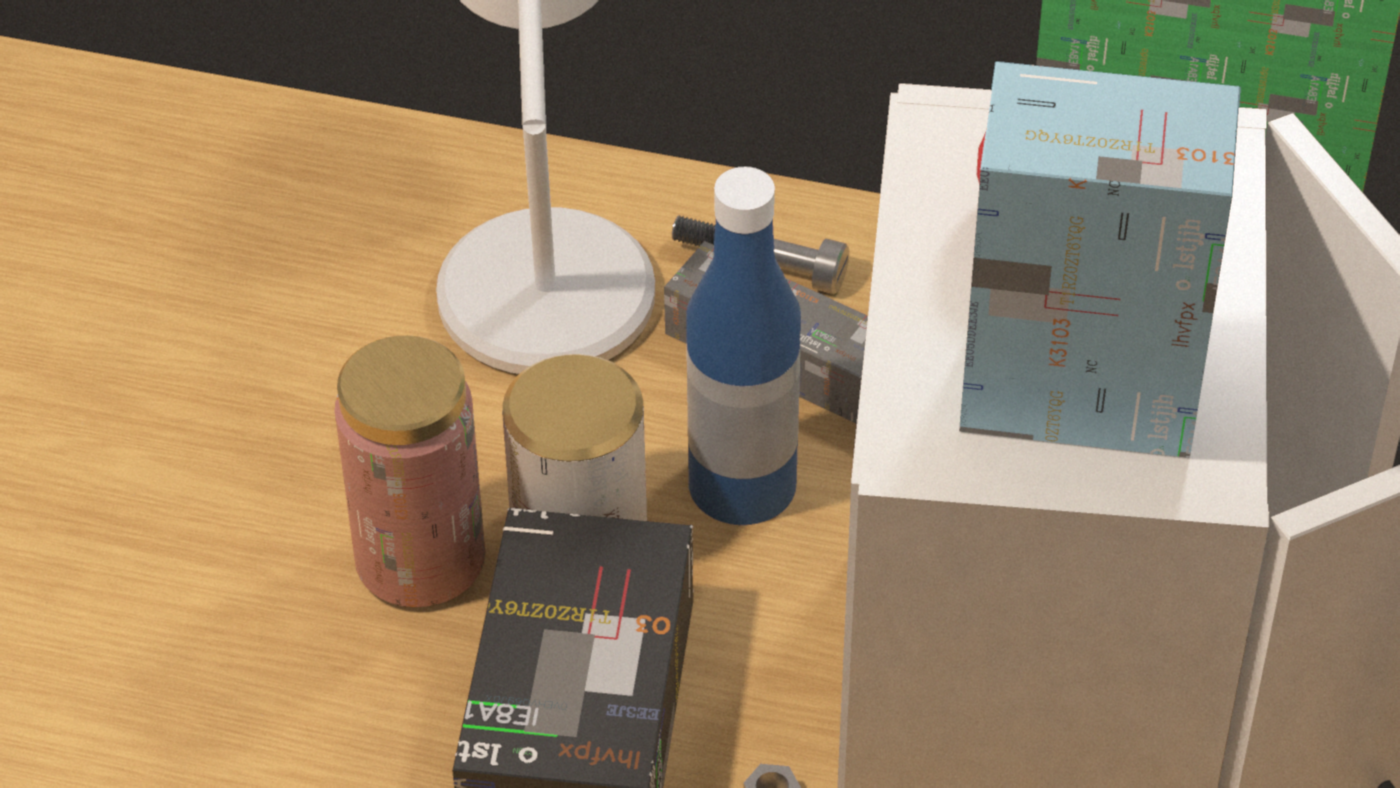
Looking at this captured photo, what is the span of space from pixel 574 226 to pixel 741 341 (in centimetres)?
26.3

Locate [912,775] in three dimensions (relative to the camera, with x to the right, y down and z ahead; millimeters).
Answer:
(99, 178, 1541)

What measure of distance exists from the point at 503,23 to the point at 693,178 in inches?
7.28

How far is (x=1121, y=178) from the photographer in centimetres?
129.1

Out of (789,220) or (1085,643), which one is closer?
(1085,643)

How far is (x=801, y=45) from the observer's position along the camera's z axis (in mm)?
3184

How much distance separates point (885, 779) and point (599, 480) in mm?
261

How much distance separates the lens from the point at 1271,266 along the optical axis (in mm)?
1586

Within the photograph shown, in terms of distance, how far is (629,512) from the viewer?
5.763ft

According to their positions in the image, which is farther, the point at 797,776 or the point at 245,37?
the point at 245,37

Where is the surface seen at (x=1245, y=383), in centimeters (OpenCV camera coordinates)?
(23.6, -0.5, 143.3)

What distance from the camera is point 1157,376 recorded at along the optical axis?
1369 mm

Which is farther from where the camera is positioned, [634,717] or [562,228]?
[562,228]

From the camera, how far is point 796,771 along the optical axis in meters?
1.703

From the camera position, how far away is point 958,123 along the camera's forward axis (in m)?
1.540

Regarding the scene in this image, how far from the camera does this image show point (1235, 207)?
1.503 meters

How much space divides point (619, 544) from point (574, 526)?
27 millimetres
